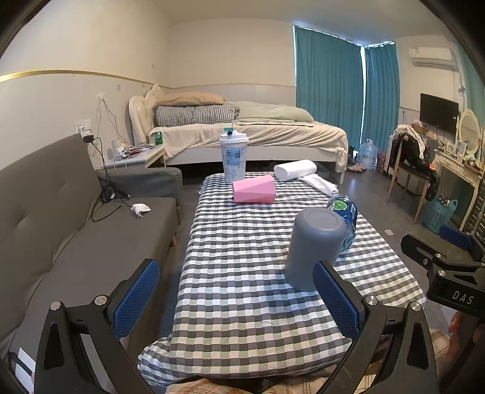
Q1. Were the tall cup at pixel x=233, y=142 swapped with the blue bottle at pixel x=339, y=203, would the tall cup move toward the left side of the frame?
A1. no

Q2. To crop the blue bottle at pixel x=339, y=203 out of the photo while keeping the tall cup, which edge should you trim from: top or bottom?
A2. bottom

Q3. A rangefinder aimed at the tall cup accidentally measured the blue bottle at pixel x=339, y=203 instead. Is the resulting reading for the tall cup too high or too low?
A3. too low

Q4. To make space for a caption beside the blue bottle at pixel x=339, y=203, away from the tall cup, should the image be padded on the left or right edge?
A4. right

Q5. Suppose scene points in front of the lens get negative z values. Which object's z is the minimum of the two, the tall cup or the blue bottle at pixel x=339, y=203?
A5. the tall cup

